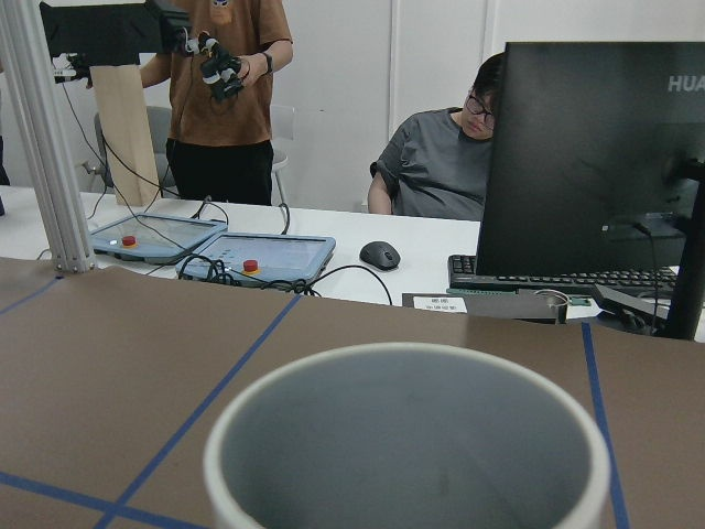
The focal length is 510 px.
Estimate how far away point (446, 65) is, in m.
2.35
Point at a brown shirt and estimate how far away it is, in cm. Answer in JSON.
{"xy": [202, 120], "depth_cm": 176.1}
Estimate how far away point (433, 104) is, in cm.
243.3
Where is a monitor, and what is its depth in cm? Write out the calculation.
Pixel: (600, 127)
Endpoints: (590, 42), (590, 271)
Size in the image = 271 - 42 = 229 px
Real size ≈ 31.7 cm
Distance from the camera = focal length · real size / size in the image = 510 · 31.7 / 229 = 70.6 cm
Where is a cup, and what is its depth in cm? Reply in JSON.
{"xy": [386, 435], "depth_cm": 14.9}
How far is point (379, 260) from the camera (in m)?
1.09
